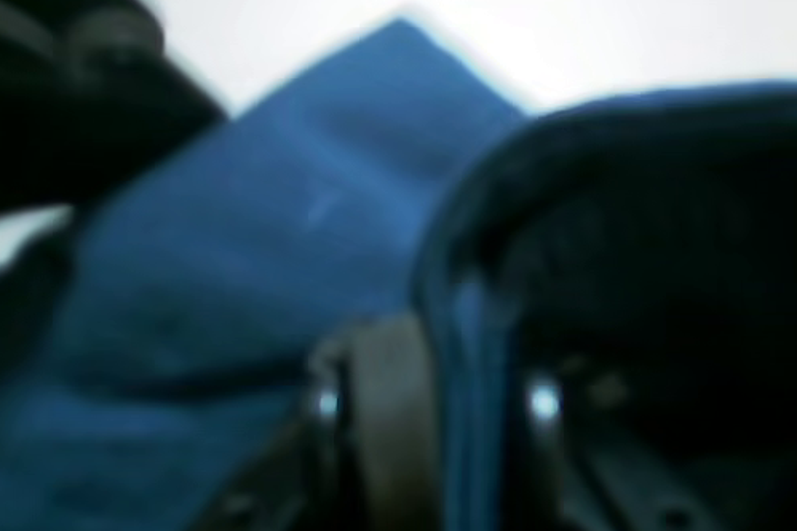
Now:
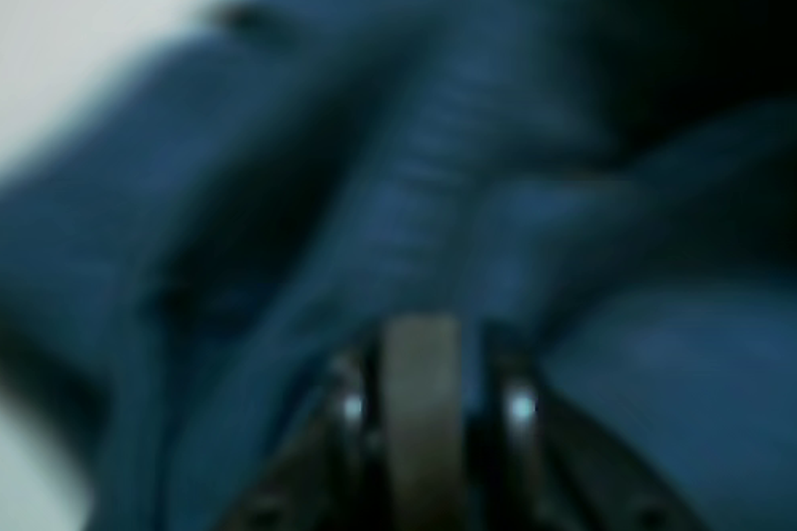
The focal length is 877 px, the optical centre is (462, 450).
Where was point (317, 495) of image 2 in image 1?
on the gripper
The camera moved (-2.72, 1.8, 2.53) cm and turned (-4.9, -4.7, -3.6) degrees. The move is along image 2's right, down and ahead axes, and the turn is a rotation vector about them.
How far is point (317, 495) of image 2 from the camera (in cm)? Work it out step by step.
Same point in image 1: it moves with the camera, so can't triangulate
Depth ≈ 8.7 cm
